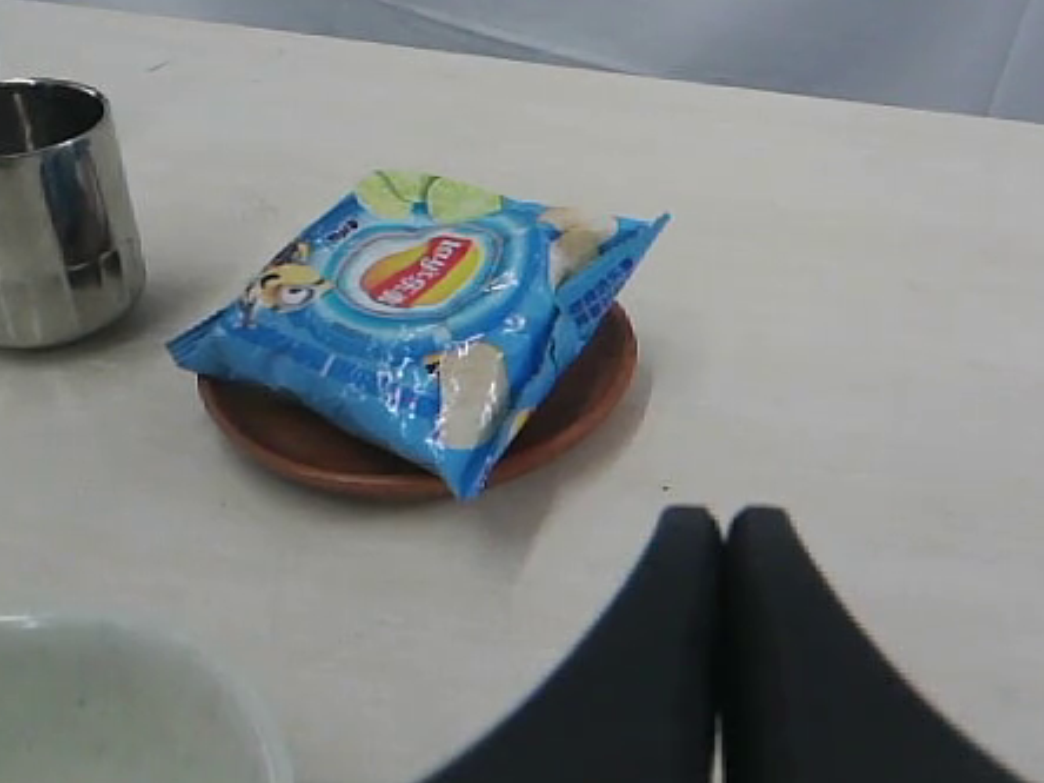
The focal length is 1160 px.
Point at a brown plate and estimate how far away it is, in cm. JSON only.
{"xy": [269, 426], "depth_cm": 39.8}
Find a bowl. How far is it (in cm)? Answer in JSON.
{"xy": [118, 774], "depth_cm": 27.4}
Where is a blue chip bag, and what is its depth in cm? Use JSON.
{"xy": [422, 316], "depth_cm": 38.6}
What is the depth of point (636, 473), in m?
0.405
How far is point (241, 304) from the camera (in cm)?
40.3
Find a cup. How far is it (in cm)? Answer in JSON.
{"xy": [45, 269], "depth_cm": 42.2}
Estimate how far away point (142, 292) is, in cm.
47.4
